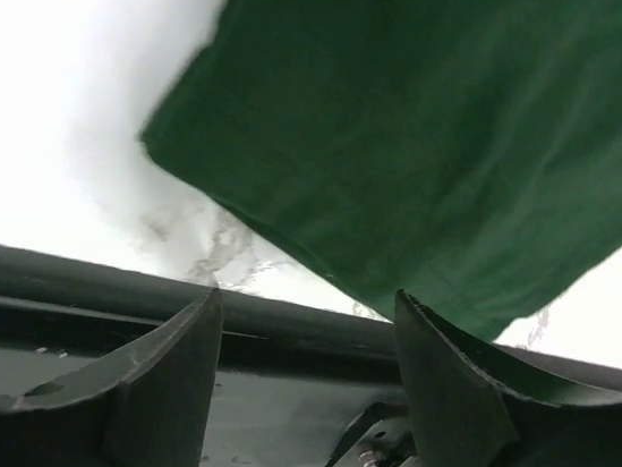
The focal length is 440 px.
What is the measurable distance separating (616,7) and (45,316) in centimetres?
18.8

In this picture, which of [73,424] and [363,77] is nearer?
[73,424]

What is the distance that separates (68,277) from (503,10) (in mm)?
140

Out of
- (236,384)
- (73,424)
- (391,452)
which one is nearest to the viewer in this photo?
(73,424)

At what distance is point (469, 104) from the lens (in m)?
0.127

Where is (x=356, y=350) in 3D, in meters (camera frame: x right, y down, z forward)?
(0.020, 0.052, 0.197)

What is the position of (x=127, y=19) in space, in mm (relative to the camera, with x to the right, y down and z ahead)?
(-39, -45, 94)

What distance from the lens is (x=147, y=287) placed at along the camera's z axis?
0.142 meters

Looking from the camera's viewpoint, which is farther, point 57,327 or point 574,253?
point 574,253

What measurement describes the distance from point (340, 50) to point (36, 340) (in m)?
0.128

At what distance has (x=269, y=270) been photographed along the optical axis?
15.1 cm

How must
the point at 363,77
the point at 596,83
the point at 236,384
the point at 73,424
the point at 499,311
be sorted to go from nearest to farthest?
the point at 73,424 → the point at 363,77 → the point at 596,83 → the point at 236,384 → the point at 499,311

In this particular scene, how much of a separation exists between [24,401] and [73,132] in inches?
2.62

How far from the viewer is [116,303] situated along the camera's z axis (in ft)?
0.467

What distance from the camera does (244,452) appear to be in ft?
0.696

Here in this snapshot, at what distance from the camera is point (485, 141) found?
0.449 feet

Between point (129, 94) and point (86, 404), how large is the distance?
0.232 feet

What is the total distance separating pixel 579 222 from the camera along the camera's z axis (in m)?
0.178

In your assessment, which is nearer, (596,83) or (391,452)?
(596,83)

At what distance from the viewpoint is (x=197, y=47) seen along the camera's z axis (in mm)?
100

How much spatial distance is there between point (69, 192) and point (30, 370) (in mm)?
71

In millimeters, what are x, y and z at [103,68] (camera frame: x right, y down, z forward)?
(-46, -37, 98)

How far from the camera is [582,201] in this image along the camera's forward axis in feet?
0.559
